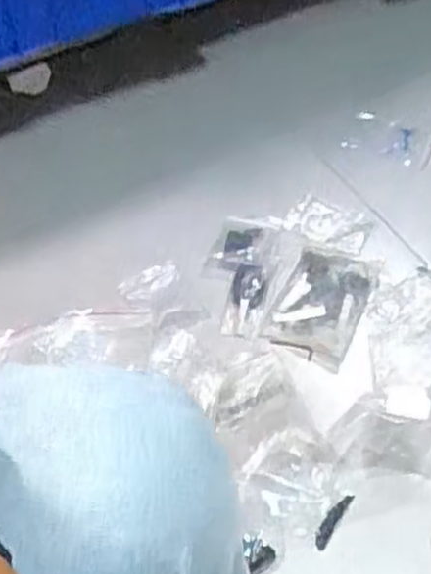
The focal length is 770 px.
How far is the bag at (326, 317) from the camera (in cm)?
84.8
